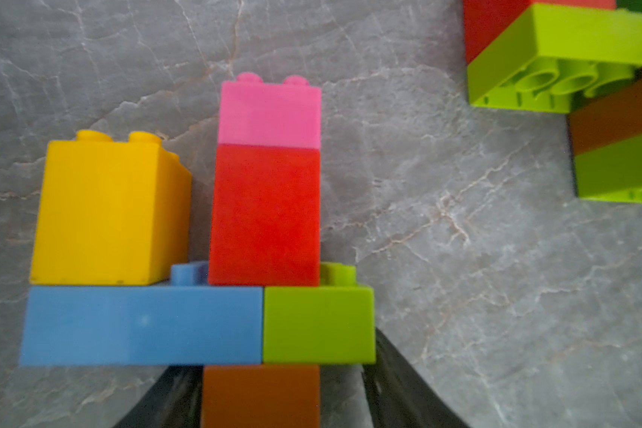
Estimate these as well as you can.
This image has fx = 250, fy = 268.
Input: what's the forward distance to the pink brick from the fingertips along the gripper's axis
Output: about 0.8 inches
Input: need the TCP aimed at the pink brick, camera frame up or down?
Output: up
